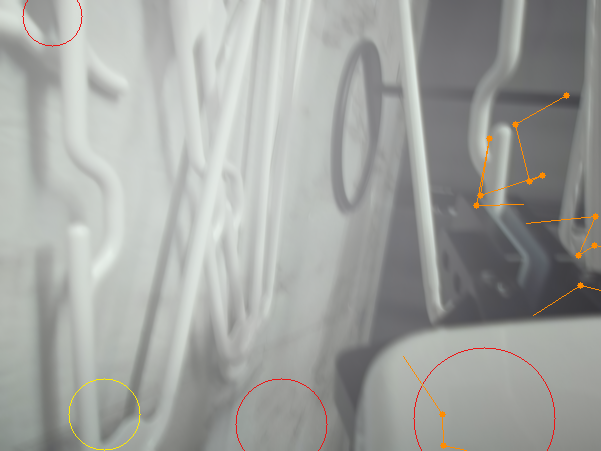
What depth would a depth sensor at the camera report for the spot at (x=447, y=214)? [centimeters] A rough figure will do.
approximately 83 centimeters
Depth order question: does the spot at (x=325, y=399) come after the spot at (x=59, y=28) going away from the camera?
yes
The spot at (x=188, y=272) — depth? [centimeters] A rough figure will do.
approximately 17 centimeters
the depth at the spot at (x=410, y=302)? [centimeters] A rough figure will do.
approximately 82 centimeters
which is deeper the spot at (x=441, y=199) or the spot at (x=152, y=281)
the spot at (x=441, y=199)
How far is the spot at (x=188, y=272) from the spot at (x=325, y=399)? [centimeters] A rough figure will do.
approximately 37 centimeters
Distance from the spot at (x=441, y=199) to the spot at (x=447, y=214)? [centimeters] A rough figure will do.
approximately 3 centimeters
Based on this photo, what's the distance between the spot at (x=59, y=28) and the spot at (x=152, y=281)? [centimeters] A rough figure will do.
approximately 9 centimeters
